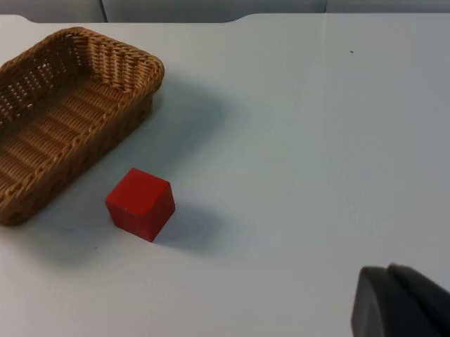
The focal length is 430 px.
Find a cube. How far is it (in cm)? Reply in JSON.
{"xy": [141, 203], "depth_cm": 43.6}
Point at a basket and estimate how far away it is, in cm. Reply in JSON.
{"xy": [92, 36], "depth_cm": 60.8}
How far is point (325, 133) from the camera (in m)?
0.567
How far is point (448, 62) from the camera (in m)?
0.657
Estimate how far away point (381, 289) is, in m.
0.103
